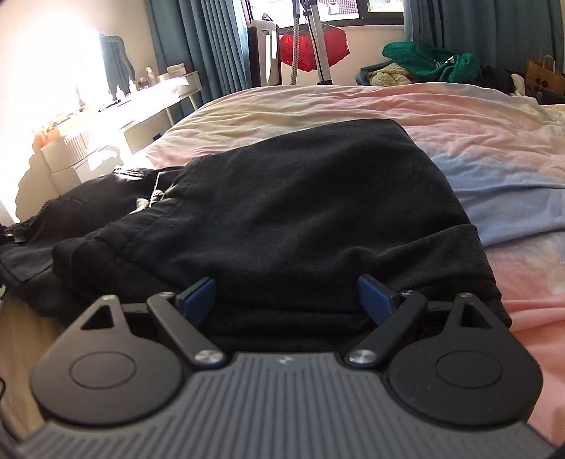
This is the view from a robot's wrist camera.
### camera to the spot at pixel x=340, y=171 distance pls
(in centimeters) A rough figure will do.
22 centimeters

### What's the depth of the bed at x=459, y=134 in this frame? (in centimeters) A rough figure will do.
38 centimeters

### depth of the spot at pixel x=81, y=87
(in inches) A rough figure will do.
38 inches

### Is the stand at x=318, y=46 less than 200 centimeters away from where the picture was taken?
yes

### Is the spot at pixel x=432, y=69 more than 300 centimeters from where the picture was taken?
no

